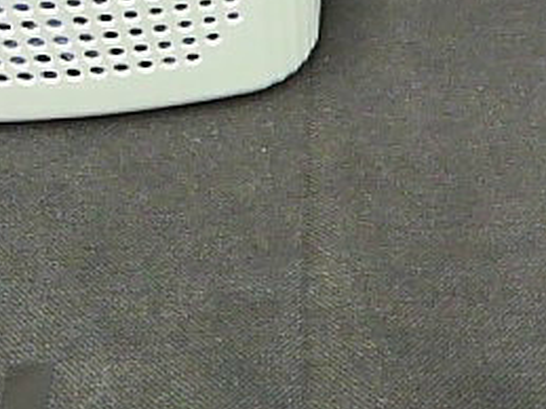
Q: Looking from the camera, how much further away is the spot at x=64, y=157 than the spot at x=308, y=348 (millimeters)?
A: ~70 millimetres
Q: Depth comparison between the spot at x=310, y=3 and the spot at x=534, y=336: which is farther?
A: the spot at x=310, y=3
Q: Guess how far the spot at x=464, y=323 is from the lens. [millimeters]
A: ~390 millimetres
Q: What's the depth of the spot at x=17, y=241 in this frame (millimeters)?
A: ~439 millimetres
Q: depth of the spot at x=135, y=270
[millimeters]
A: ~423 millimetres
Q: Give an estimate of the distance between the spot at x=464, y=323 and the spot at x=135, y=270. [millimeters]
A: ~132 millimetres
